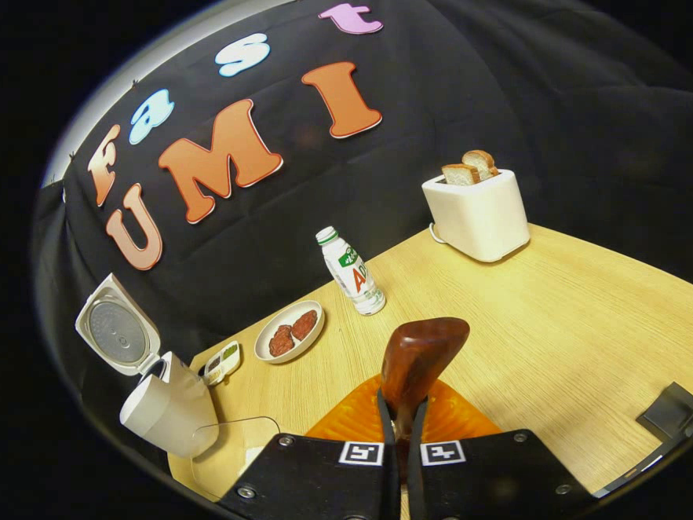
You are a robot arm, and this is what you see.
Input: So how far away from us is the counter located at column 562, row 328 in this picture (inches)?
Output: 8.0 inches
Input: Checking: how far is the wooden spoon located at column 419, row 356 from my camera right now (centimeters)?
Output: 8.0 centimeters
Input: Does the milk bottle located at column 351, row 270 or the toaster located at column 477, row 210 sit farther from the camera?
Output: the milk bottle
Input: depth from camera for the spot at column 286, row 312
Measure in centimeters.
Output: 62.7 centimeters
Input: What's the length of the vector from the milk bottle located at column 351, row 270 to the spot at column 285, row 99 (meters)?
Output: 0.586 meters
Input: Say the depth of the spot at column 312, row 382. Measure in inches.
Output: 14.7 inches
